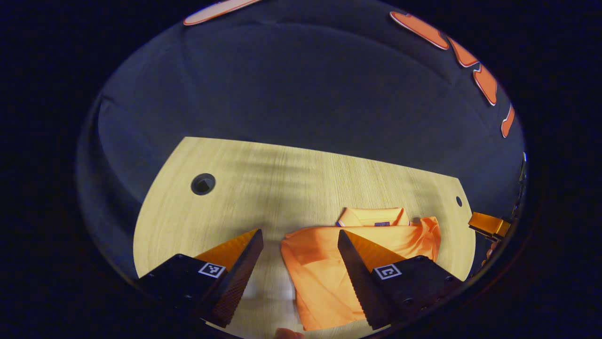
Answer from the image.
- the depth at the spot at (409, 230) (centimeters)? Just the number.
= 24.6
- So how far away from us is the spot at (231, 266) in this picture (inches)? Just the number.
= 2.7
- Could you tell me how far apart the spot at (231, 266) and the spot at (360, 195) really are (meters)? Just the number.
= 0.278
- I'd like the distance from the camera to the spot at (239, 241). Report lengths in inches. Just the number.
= 4.2
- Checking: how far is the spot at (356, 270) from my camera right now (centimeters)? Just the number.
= 8.0
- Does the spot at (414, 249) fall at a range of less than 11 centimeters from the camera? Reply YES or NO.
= NO
